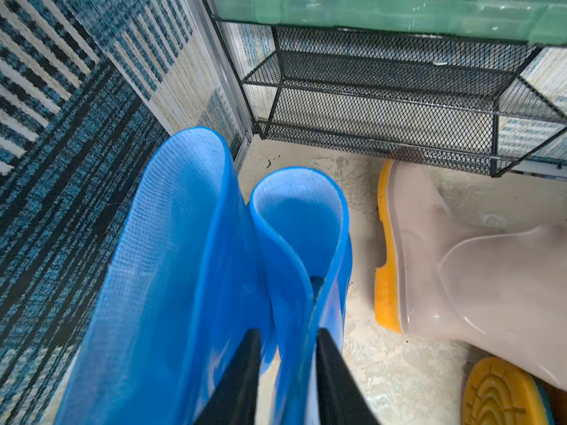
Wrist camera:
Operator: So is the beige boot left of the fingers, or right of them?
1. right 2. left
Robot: 1
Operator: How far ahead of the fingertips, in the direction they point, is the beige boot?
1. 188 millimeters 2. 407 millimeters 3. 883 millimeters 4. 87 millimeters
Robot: 4
